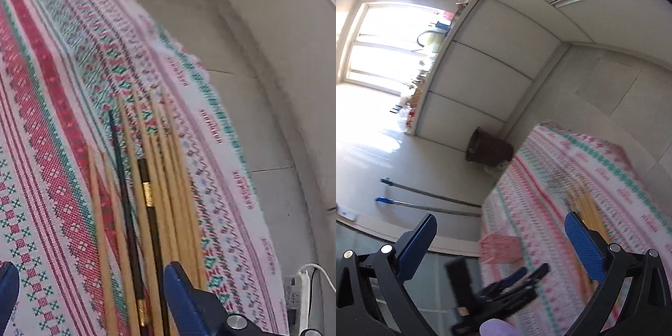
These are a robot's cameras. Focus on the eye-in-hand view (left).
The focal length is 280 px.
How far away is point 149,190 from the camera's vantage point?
0.737ft

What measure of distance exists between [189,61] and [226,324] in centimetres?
29.6

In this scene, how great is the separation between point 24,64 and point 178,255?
20.8 cm

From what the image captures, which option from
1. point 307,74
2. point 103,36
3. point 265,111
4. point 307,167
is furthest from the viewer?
point 265,111

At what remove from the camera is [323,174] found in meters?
0.643

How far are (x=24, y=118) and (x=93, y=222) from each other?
0.100m

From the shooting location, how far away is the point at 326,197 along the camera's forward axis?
2.084 ft

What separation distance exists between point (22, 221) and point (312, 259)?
75.6 cm

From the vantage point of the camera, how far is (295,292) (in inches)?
21.96

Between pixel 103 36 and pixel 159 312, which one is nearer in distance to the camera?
pixel 159 312

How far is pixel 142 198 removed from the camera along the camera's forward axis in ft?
0.716

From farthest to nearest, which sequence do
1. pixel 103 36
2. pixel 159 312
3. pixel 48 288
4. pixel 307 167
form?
pixel 307 167 → pixel 103 36 → pixel 159 312 → pixel 48 288

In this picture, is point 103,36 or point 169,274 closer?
point 169,274

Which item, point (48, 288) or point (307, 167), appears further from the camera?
point (307, 167)

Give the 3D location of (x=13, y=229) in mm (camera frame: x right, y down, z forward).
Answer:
(-106, 42, 170)

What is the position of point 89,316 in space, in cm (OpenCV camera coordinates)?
(-5.1, 10.5, 17.1)

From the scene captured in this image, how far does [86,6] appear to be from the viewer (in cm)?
27.4

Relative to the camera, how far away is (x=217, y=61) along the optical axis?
0.772m

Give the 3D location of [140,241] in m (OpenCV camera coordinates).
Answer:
(-0.020, 0.056, 0.208)

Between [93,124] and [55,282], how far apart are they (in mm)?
130

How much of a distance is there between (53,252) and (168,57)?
236 millimetres

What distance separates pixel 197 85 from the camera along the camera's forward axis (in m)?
0.303

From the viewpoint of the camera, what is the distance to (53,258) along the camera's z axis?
0.574 feet
